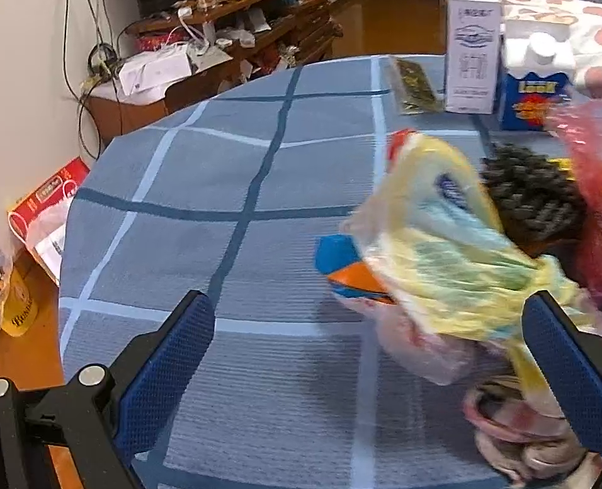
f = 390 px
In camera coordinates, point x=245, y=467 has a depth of 172 mm.
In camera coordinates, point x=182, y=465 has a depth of 174 mm.
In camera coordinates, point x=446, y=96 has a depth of 374 mm.
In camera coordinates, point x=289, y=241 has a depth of 289 mm.
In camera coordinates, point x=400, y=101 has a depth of 410 mm.
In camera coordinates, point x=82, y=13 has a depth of 1138 mm.
